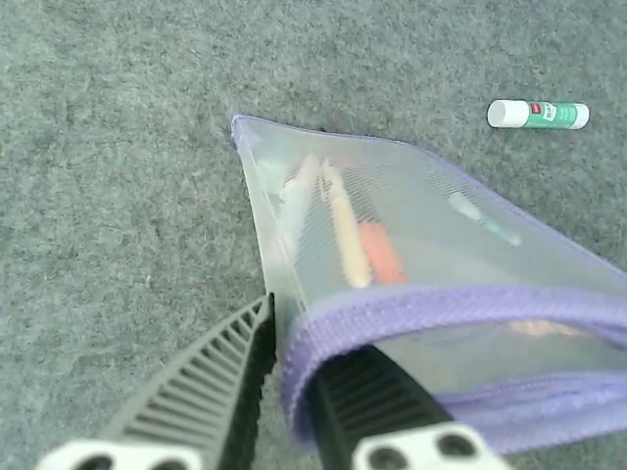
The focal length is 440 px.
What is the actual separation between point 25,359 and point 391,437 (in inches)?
8.86

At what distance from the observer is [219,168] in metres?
0.272

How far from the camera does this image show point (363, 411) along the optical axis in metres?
0.090

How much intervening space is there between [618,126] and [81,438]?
0.457 meters

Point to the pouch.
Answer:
[392, 246]

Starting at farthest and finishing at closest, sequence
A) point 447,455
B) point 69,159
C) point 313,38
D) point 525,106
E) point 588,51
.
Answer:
point 588,51, point 525,106, point 313,38, point 69,159, point 447,455

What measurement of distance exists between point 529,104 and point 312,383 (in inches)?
12.06

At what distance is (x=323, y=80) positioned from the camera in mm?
300

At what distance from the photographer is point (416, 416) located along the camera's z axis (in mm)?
87

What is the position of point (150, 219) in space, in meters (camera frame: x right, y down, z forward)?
(-0.093, -0.009, 0.256)

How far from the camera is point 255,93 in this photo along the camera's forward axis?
11.18 inches

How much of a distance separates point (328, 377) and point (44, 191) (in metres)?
0.212

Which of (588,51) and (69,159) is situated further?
(588,51)

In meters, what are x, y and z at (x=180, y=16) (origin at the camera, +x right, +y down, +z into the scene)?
(-0.081, -0.135, 0.275)

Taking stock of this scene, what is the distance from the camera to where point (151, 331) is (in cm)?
25.0

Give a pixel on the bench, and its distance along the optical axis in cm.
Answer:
(119,147), 25.6 cm

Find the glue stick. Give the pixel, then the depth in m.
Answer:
(538, 115), 0.330 m

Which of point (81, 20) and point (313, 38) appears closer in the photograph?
point (81, 20)

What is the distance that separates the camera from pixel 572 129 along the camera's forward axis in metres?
0.363

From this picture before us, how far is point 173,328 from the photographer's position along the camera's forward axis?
10.01 inches
